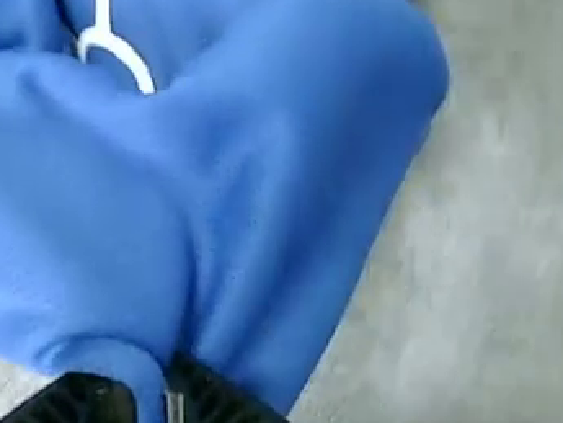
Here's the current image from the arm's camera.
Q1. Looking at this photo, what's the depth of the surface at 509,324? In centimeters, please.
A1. 23.1

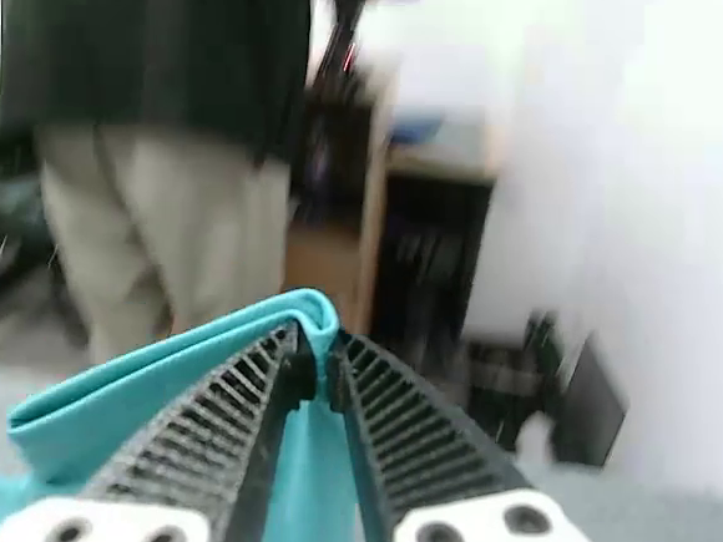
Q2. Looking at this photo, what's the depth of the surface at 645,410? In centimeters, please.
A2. 100.5

